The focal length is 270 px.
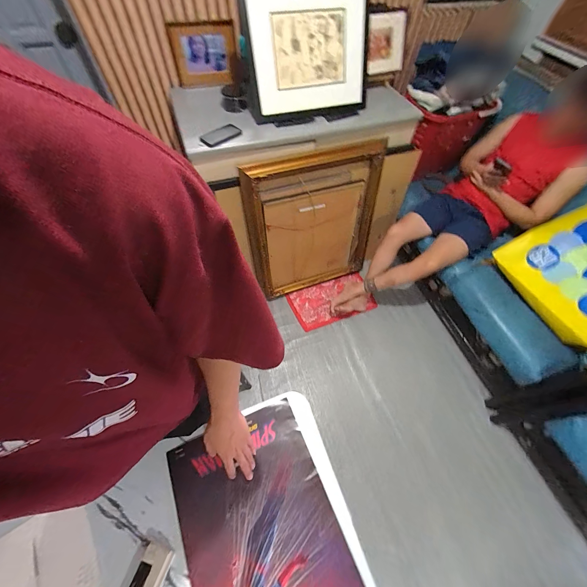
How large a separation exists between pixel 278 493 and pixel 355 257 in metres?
1.34

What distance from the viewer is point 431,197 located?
1.46 metres

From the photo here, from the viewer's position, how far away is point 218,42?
3.644ft

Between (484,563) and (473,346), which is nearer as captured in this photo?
(484,563)

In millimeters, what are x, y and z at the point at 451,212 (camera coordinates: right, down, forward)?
(852, -436, 1449)

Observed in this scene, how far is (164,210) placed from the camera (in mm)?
142

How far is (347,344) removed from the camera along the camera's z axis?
148.8cm

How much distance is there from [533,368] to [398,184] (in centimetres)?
103.1

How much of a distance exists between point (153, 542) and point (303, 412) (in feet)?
1.28

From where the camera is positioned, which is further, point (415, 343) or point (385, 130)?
point (415, 343)

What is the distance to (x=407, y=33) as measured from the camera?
1244mm

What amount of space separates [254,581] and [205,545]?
0.11 metres

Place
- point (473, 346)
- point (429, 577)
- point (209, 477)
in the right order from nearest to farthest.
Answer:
point (209, 477) < point (429, 577) < point (473, 346)

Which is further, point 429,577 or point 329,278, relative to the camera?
point 329,278

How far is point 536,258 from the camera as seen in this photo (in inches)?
46.31

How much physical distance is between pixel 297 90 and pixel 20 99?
1.20 metres

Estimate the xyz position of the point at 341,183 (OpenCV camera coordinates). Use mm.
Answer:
(218, -503, 1233)

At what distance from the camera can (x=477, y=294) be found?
1.25 metres

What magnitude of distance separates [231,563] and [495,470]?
127.5 centimetres

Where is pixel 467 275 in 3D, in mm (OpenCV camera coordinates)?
(852, -90, 1319)

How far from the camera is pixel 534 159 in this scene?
1.20 meters

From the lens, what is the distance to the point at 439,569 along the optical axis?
41.99 inches

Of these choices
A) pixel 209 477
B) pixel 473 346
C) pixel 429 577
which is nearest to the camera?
pixel 209 477
